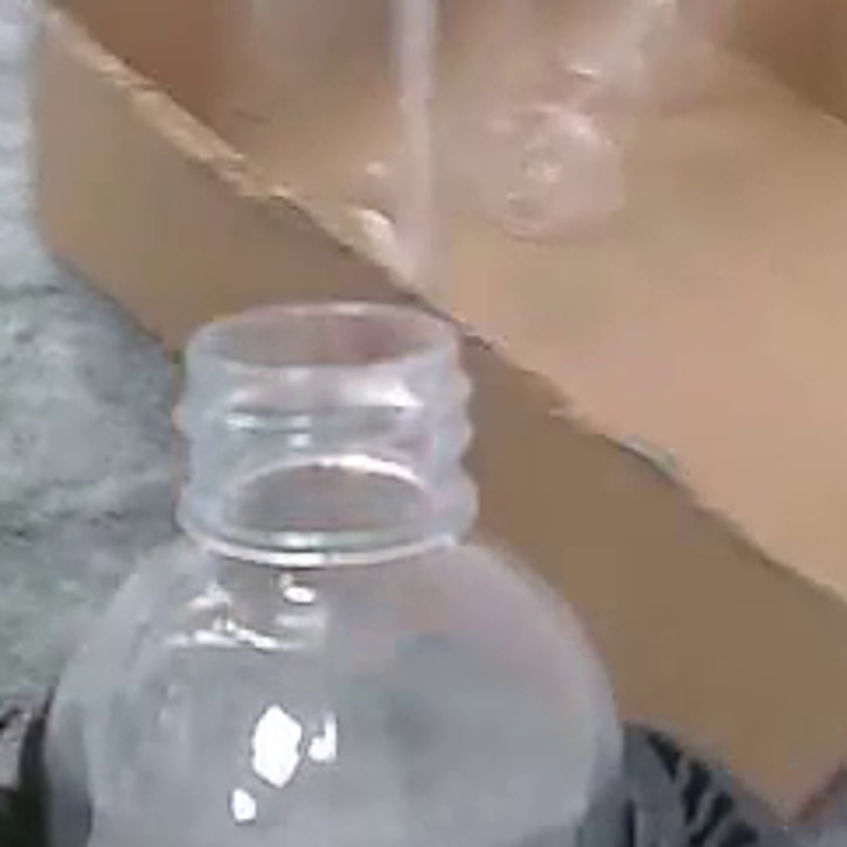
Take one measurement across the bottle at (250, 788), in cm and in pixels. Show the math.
Actual span ≈ 4.2 cm
Edges: (50, 786), (617, 794)
Span in the image = √((617 − 50)² + (794 − 786)²) = 567 px
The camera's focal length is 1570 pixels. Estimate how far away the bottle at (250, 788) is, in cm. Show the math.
Distance = focal length × actual span / span in the image = 1570 × 4.2 / 567 = 11.6 cm
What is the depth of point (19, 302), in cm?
25.9
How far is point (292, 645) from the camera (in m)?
0.111
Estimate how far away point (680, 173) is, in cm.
31.2
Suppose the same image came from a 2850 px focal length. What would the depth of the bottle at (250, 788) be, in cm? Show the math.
Distance = focal length × actual span / span in the image = 2850 × 4.2 / 567 = 21.1 cm
